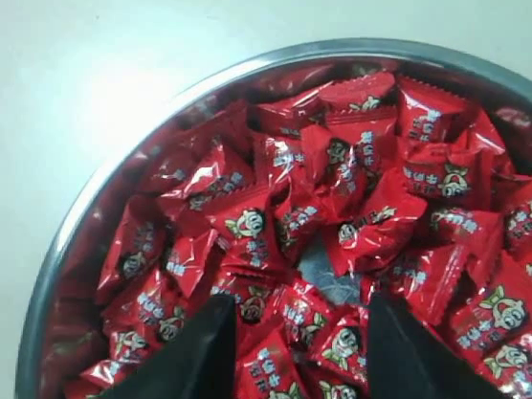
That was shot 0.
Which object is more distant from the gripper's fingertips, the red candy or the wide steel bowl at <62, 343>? The wide steel bowl.
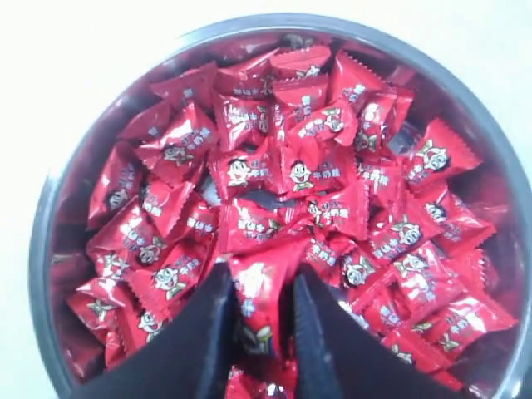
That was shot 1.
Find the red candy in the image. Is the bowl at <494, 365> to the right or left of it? Right.
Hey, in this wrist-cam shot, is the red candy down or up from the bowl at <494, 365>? Up.
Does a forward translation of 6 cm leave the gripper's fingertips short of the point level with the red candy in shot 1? Yes.
